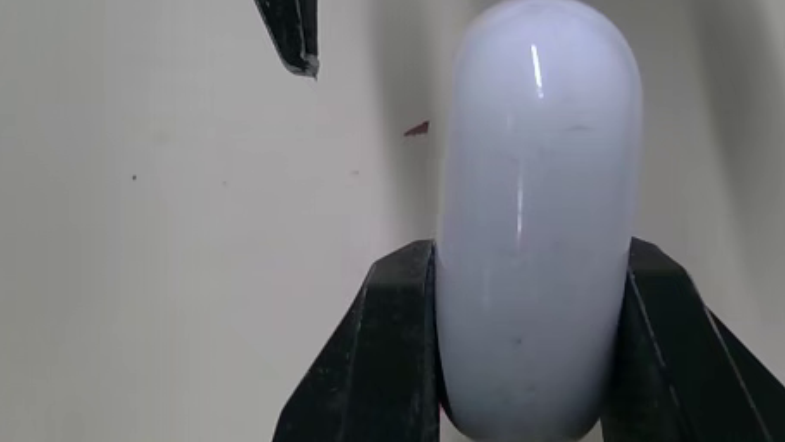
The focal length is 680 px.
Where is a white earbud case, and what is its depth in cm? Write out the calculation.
Location: (539, 221)
Opposite edges: (442, 218), (629, 236)
Size in pixels = √((629 - 442)² + (236 - 218)²) = 188 px
Real size ≈ 2.0 cm
Depth = focal length · real size / size in pixels = 680 · 2.0 / 188 = 7.2 cm
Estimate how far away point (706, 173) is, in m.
0.166
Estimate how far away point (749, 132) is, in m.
0.169
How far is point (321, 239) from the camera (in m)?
0.155
